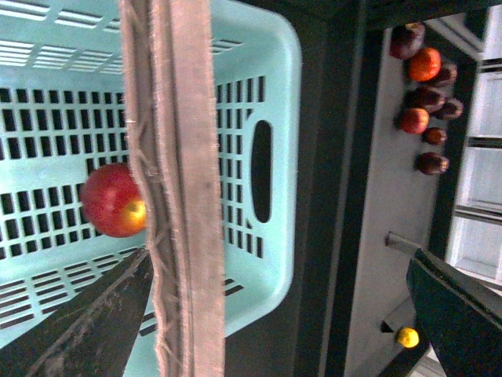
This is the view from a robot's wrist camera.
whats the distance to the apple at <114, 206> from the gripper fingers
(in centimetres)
25.0 centimetres
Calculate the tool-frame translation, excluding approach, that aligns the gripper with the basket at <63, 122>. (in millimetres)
left: 207 millimetres, down: 33 millimetres
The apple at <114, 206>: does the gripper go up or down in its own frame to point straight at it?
down
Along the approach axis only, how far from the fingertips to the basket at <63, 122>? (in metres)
0.242 metres
